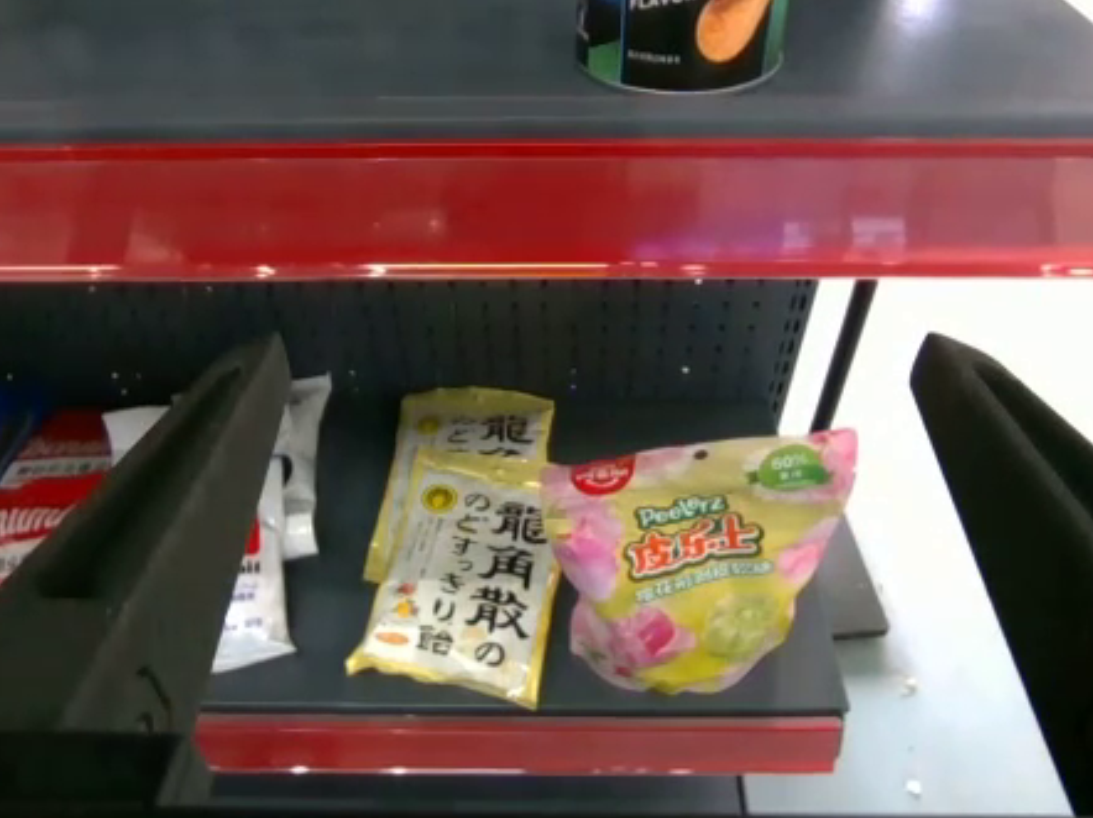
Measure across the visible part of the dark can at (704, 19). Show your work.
Actual size ~ 6.1 cm
Edges: (577, 19), (785, 19)
Size in pixels = 785 - 577 = 208 px
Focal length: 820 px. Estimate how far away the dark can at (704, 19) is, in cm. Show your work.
Depth = focal length * actual size / size in pixels = 820 * 6.1 / 208 = 24.0 cm
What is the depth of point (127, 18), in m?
0.310
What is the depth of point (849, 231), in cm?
24.3
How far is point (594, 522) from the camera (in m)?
0.469
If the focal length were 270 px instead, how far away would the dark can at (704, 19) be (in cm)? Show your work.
Depth = focal length * actual size / size in pixels = 270 * 6.1 / 208 = 7.9 cm
